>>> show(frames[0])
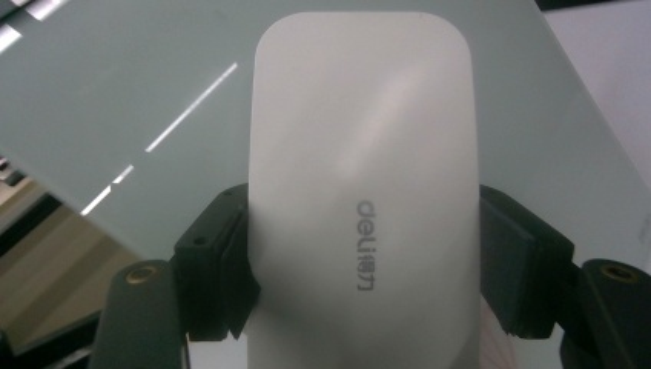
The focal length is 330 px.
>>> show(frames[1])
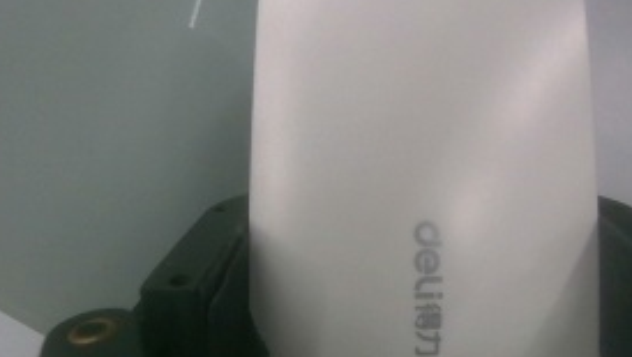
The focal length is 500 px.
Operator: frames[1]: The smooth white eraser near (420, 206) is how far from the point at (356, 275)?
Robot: 15 mm.
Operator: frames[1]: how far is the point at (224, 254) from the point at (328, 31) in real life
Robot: 42 mm.
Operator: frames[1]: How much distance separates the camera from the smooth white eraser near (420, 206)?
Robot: 81 mm.
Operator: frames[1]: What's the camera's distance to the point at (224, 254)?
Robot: 77 mm.
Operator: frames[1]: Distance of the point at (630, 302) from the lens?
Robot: 72 mm.
